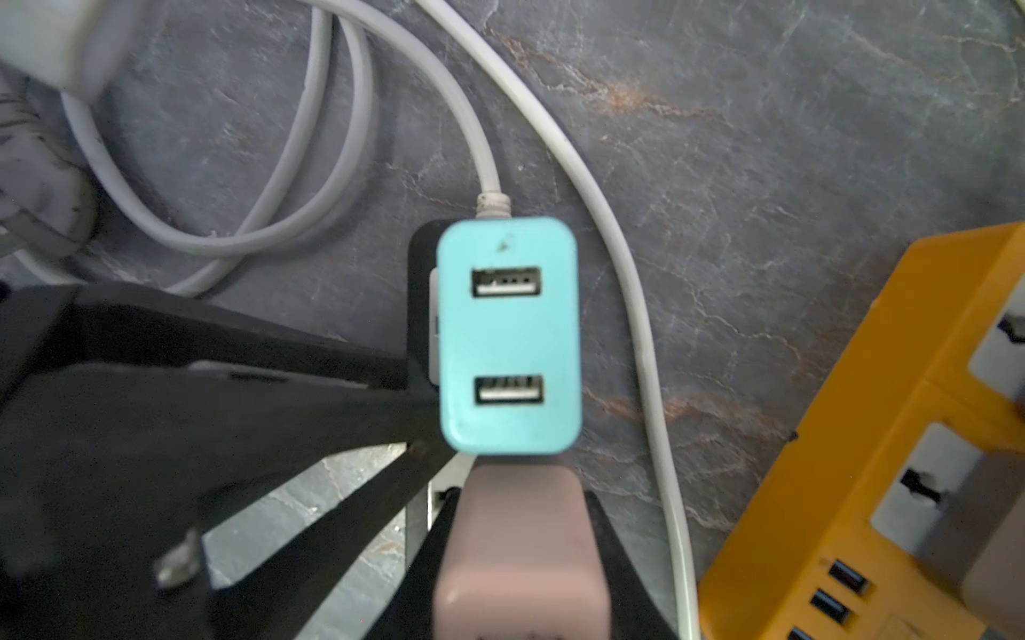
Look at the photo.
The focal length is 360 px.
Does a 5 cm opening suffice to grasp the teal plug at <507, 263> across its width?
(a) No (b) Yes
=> (b)
